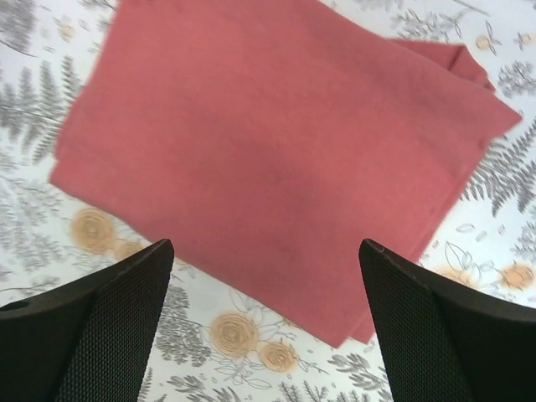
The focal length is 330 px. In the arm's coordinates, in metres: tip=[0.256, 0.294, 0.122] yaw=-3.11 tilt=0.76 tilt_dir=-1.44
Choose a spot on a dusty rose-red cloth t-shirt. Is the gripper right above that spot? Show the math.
Dusty rose-red cloth t-shirt: at (263, 134)
Spot straight below the gripper: (279, 216)
Error right in the image ≈ -0.012 m
Error up in the image ≈ 0.058 m
Image right, in the arm's axes = (cos(yaw), sin(yaw)) = (cos(-3.11), sin(-3.11)) = (-1.000, -0.032)
Image up, in the arm's axes = (-sin(yaw), cos(yaw)) = (0.032, -1.000)
Move = error right × image right + error up × image up = -0.012 × (-1.000, -0.032) + 0.058 × (0.032, -1.000) = (0.014, -0.058) m
Target = tip + move = (0.256, 0.294) + (0.014, -0.058) = (0.270, 0.236) m
Distance to move = √(0.014² + (-0.058)²) = 0.060 m
Lined up (within 0.02 m)? 0.060 ≥ 0.02, so no
